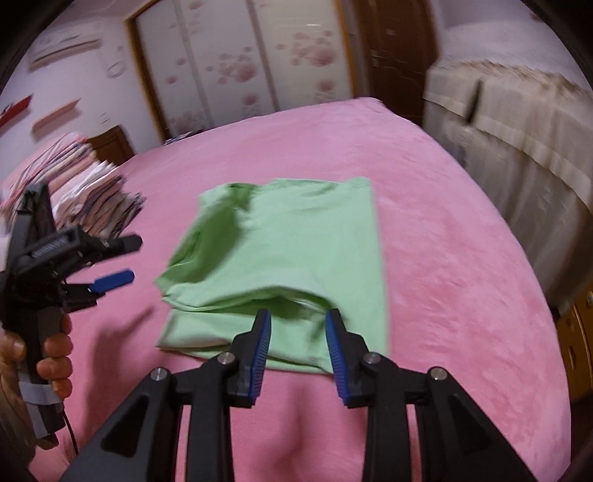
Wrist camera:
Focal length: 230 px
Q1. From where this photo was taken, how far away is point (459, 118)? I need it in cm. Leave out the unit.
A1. 79.6

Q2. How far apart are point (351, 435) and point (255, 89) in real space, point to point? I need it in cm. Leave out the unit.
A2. 228.2

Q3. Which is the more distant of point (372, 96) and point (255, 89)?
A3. point (372, 96)

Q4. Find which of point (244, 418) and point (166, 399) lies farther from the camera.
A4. point (244, 418)

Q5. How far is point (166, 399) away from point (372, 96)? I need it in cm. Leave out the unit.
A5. 281.5

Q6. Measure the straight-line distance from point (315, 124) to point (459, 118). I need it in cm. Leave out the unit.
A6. 82.7

